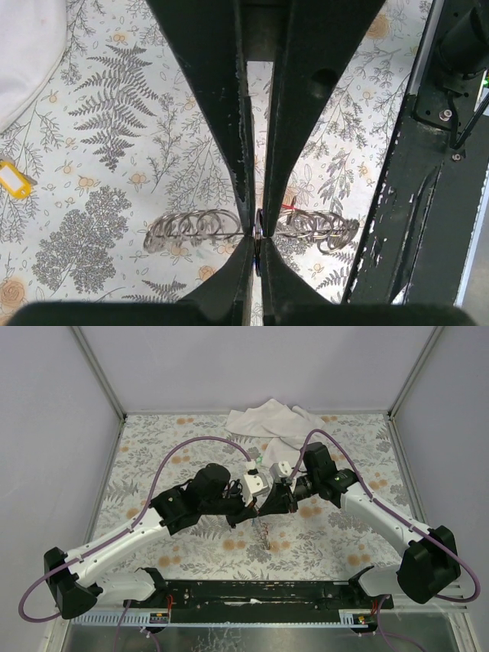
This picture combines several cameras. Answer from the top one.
| lateral correction for the yellow tag located at [16, 178] | Left by 27.6 centimeters |
| the yellow tag located at [16, 178] depth along approach from fingertips | 16.6 centimeters |
